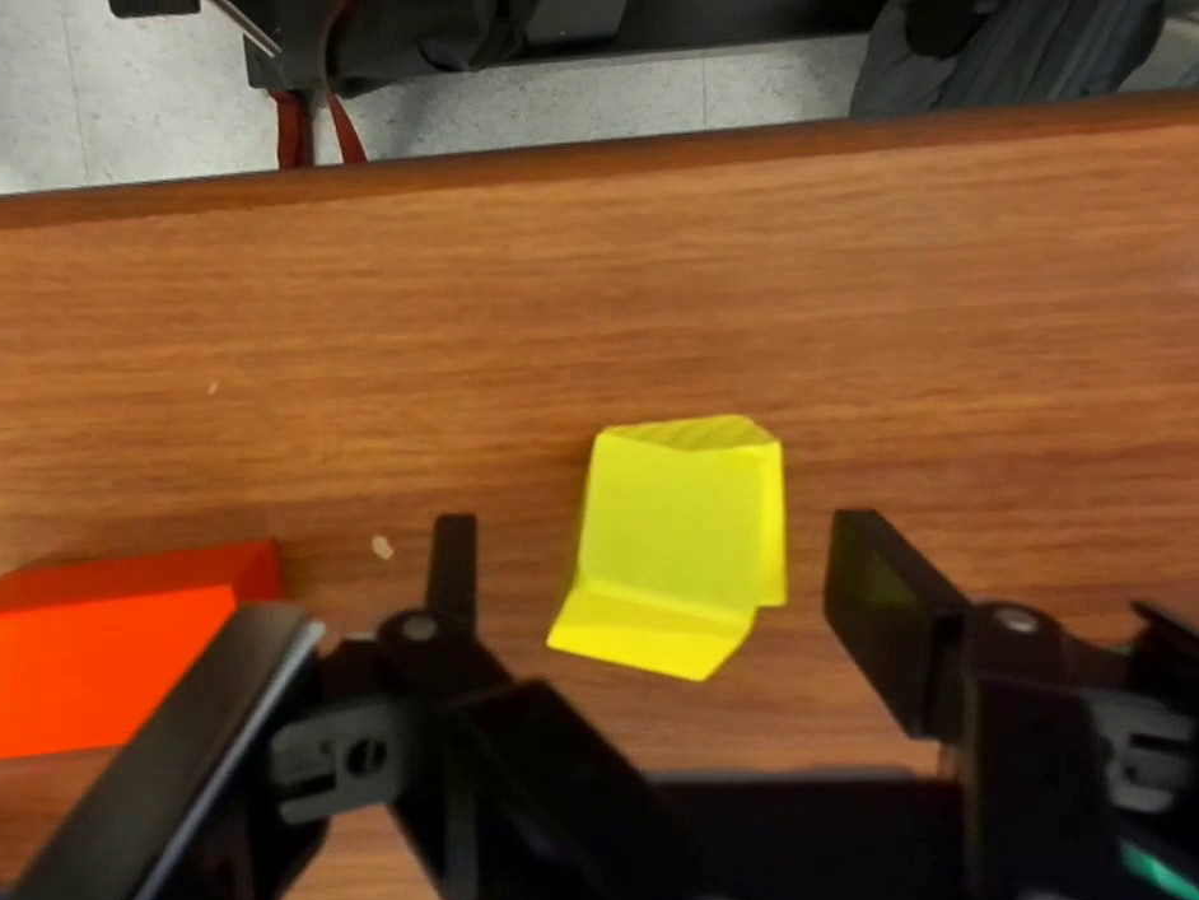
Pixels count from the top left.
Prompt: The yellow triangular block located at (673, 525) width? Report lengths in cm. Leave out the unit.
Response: 3.7

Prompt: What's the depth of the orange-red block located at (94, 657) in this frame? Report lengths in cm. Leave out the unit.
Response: 17.6

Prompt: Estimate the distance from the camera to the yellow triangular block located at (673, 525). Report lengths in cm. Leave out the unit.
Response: 16.7

